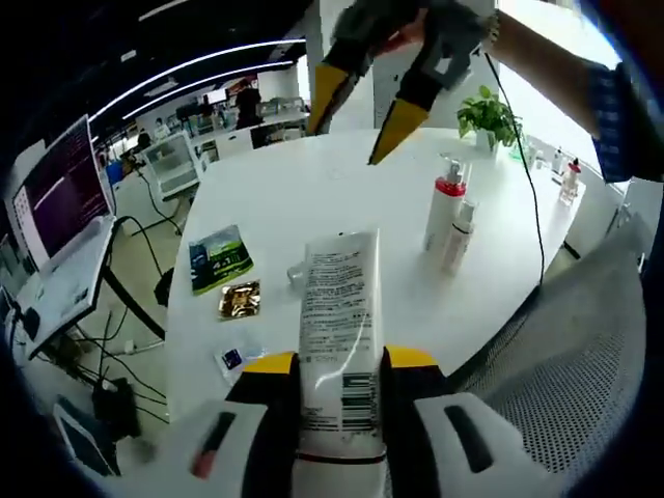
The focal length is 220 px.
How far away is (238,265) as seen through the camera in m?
0.348

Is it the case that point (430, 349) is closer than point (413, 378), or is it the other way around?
point (413, 378)

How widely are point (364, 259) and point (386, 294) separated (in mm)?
176

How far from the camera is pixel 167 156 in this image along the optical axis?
1326mm

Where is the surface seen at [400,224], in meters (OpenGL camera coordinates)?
(0.126, 0.048, -0.410)

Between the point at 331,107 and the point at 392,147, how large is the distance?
0.161ft

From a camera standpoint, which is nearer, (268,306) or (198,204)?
(268,306)

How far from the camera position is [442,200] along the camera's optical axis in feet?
0.859

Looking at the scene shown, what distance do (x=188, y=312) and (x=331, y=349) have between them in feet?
0.965

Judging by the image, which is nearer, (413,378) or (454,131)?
(413,378)

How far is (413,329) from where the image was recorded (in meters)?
0.247

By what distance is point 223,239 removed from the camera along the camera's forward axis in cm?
40.8

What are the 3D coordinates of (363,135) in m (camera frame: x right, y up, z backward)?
(0.148, 0.604, -1.045)

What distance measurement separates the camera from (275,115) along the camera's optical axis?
2.671 metres

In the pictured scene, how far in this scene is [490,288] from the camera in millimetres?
276

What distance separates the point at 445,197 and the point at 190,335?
1.315 ft

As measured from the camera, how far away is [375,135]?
104.9cm
